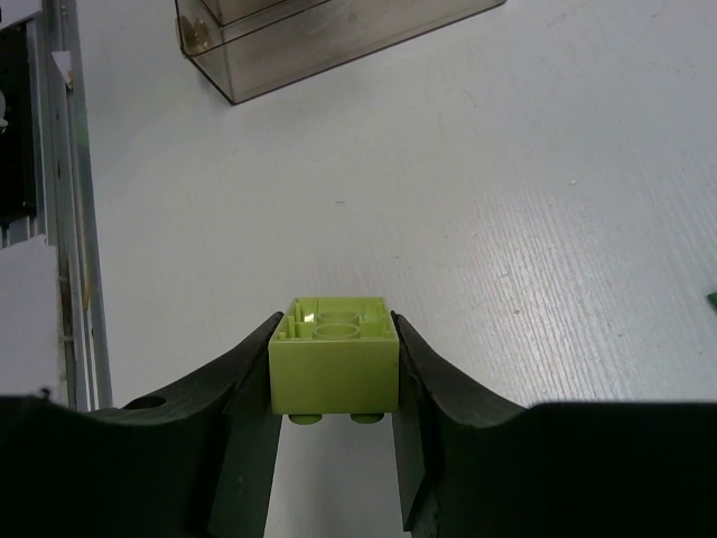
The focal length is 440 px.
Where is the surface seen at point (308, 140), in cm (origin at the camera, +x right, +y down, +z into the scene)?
(-3.8, -10.1, 32.9)

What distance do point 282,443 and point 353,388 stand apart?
19.7 cm

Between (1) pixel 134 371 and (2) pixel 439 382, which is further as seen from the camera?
(1) pixel 134 371

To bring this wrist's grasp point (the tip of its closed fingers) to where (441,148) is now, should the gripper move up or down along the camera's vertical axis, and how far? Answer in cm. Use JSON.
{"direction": "up", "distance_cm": 10.4}

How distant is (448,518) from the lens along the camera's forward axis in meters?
0.07

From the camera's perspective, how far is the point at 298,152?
32.9cm

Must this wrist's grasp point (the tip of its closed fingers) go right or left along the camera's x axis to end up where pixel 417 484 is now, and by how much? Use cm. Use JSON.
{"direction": "right", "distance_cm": 1.7}

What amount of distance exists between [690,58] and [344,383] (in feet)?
1.03

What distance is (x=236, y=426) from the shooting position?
0.08m

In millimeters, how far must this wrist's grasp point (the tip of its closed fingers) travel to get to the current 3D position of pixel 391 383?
40

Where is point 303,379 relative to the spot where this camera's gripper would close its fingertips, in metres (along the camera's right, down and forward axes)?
(-0.008, 0.010, -0.038)

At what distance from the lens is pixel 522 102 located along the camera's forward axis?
0.968ft

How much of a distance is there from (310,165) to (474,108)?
0.12 m

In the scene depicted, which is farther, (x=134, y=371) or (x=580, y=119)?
(x=134, y=371)

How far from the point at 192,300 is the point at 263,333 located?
224mm

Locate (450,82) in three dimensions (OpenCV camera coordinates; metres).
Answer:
(0.066, -0.138, 0.311)

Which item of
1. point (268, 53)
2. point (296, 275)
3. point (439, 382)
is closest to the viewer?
point (439, 382)

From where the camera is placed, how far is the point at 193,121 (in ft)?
1.18

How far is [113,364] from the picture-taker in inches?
12.97

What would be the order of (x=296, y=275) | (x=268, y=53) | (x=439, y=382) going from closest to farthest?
(x=439, y=382)
(x=296, y=275)
(x=268, y=53)

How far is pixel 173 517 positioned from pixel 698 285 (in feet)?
0.95

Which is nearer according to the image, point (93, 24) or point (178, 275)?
point (178, 275)

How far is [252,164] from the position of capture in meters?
0.34

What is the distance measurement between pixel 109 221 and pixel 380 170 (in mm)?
228

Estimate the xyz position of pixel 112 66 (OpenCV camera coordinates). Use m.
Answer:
(-0.224, -0.190, 0.394)

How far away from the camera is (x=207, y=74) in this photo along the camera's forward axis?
1.022 ft

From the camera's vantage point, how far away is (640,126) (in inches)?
10.77
